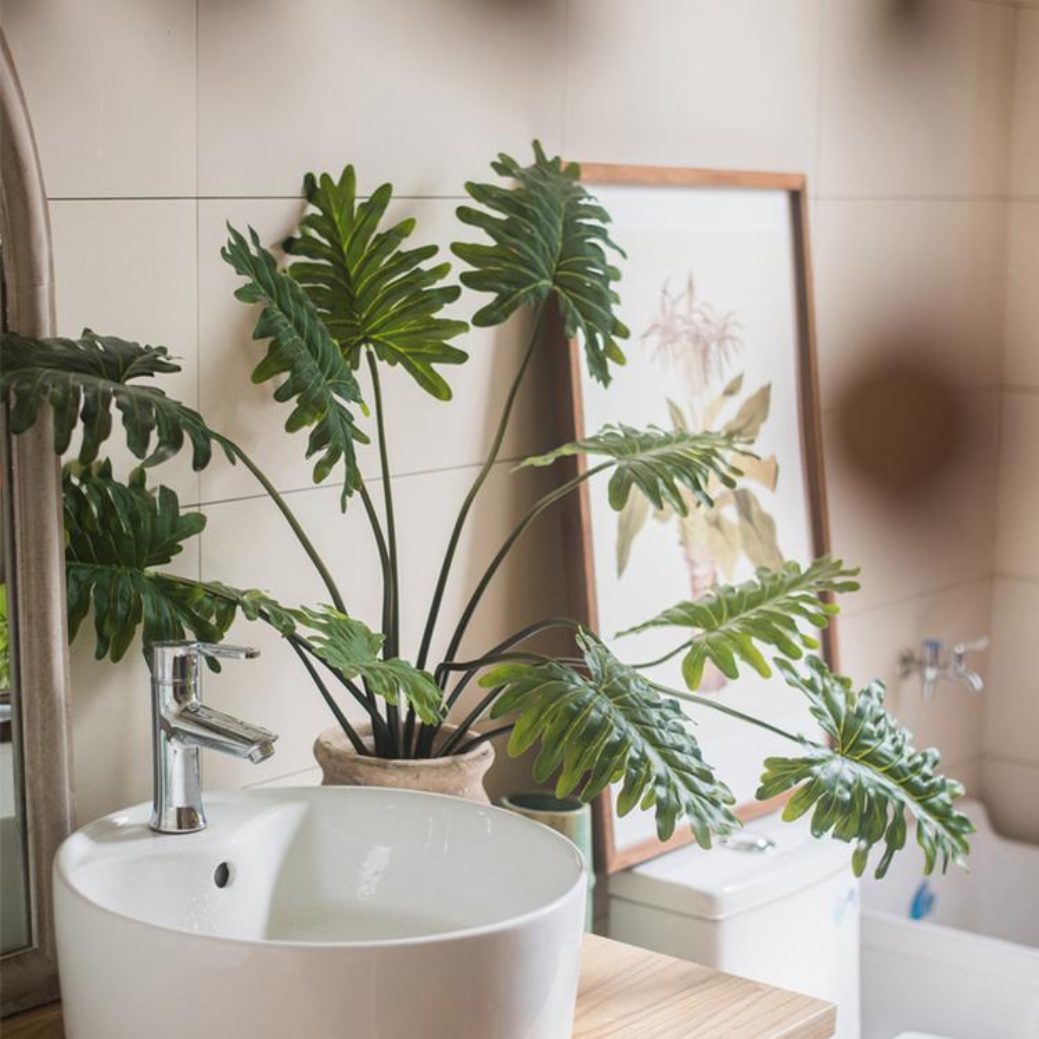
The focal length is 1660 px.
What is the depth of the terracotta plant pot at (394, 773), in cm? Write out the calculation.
Opposite edges: (313, 750), (489, 769)
Real size: about 16.9 cm
Size in the image = sqrt((489 - 313)^2 + (769 - 750)^2) = 177 px
Distance from the camera = focal length * real size / size in the image = 1660 * 16.9 / 177 = 158.5 cm
